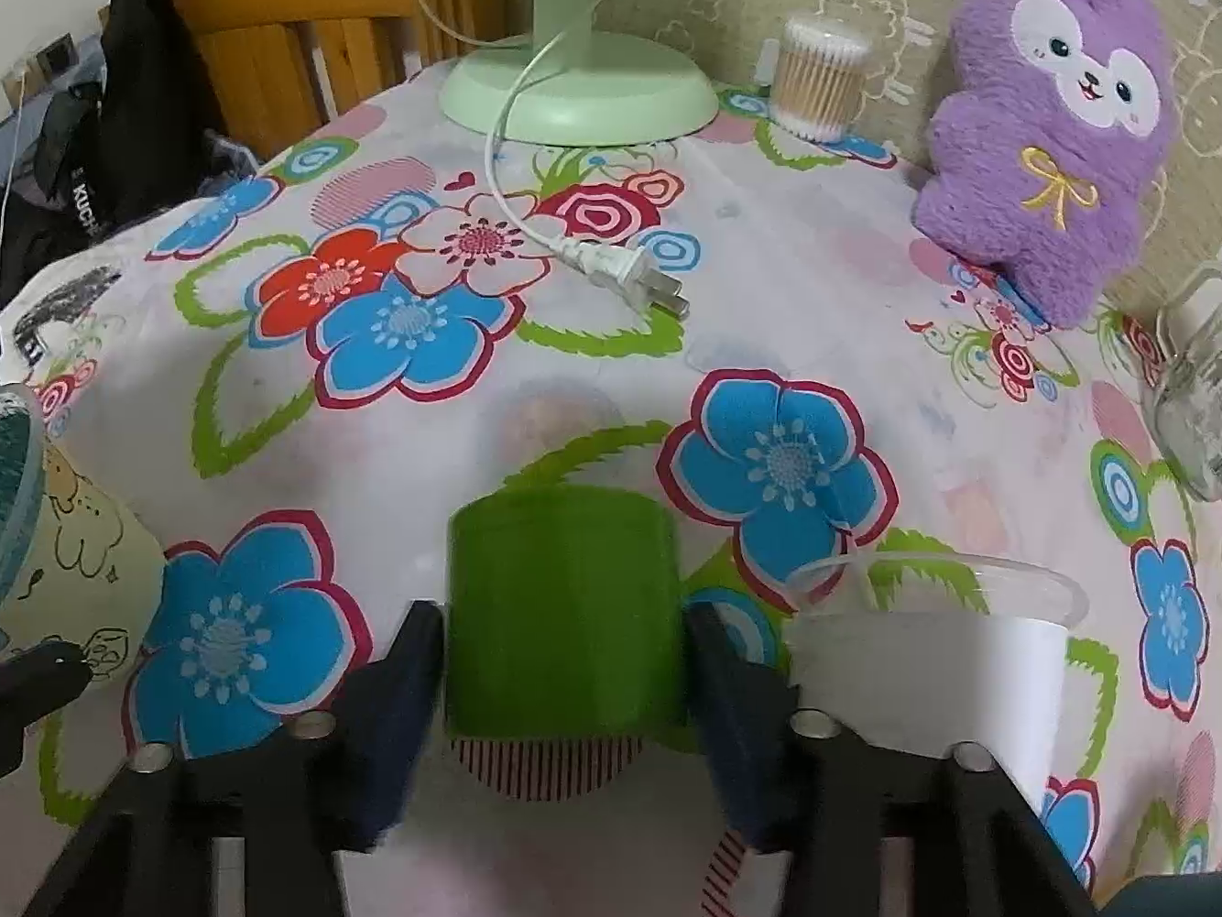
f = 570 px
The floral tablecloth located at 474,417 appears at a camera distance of 174 millimeters.
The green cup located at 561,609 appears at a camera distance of 99 millimeters.
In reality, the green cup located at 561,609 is 45 millimeters wide.
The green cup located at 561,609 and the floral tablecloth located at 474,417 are 90 millimeters apart.
